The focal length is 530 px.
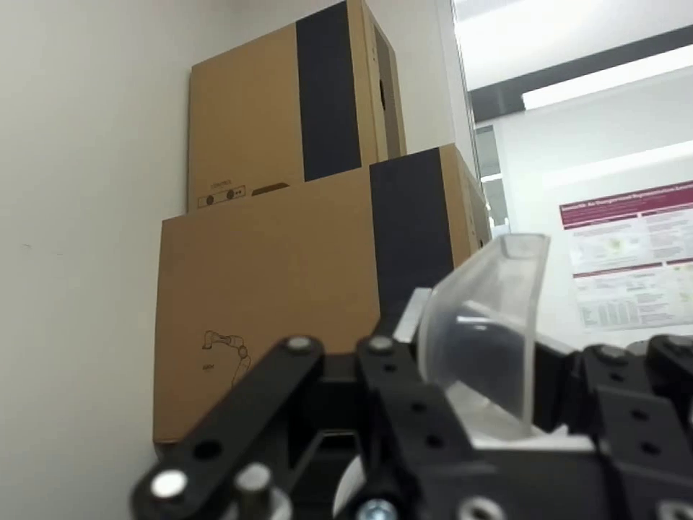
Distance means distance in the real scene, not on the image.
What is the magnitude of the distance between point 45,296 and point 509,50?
3.070 metres

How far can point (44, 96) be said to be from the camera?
1167 millimetres

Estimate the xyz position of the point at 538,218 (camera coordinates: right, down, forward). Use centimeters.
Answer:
(131.6, -28.5, 366.2)

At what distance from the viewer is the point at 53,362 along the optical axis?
1034 mm

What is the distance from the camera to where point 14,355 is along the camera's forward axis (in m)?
0.965

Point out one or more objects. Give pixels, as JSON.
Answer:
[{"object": "see-through jug", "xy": [486, 326]}]

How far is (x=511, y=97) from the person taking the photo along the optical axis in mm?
3484

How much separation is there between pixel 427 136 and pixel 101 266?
990 millimetres

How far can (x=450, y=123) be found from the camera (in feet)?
5.246

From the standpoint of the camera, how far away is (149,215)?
1.386 m

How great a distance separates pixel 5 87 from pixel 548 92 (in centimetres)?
320.2

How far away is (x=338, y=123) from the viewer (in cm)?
133.5

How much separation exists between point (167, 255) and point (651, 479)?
4.551 ft

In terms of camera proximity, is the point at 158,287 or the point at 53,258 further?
the point at 158,287

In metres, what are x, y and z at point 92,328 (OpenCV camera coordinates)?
(-0.550, 0.149, 1.133)

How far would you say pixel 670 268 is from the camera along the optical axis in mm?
3241

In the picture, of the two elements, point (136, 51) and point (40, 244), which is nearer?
point (40, 244)
